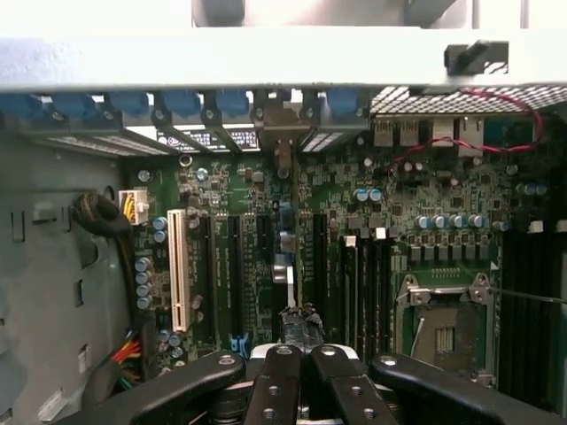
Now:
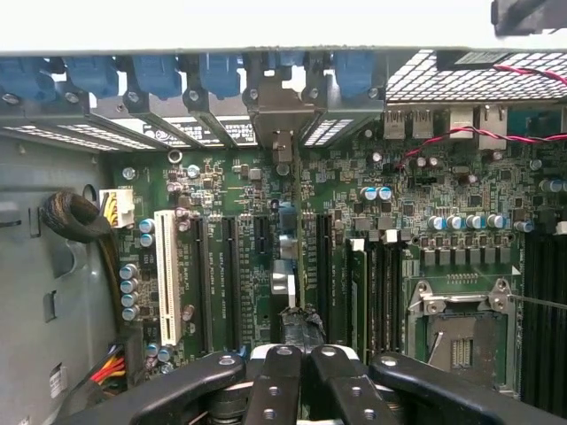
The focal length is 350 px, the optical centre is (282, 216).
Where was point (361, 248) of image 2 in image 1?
[353, 244]
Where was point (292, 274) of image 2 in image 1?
[291, 266]
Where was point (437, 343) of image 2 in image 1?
[422, 331]
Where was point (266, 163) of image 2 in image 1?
[268, 167]
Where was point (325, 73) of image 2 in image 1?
[319, 95]
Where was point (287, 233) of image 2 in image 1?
[286, 230]
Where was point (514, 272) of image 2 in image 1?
[492, 267]
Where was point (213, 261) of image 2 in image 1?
[219, 256]
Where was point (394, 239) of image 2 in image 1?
[383, 236]
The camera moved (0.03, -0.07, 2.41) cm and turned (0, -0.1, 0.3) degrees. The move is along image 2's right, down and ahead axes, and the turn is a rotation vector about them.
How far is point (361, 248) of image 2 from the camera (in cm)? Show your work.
Same point in image 1: (353, 244)
Lens distortion: small
With the camera's turn undone = (353, 244) rotated by (0, 0.1, -0.3) degrees = (354, 244)
Parallax in x = 354 − 361 = -7 px, too small to triangulate
Depth by eye ≈ 21.3 cm
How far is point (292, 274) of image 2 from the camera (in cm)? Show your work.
Same point in image 1: (291, 266)
Lens distortion: small
With the camera's turn undone = (291, 266) rotated by (0, 0.1, -0.3) degrees = (292, 266)
Parallax in y = 266 − 274 = -8 px, too small to triangulate
Depth by eye ≈ 17.1 cm
